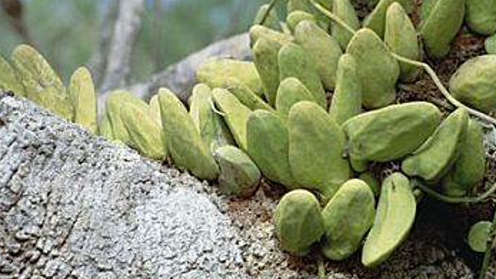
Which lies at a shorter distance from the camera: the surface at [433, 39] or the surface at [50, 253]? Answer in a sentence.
It's the surface at [50, 253].

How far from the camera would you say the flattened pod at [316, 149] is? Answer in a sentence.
That's 107.0 centimetres.

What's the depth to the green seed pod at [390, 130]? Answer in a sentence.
It's 107.2 centimetres away.

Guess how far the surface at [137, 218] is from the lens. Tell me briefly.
Looks like 104.0 centimetres.

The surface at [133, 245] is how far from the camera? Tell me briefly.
Close to 102.5 centimetres.

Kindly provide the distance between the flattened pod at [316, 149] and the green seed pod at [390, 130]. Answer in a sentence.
It's about 5.4 centimetres.

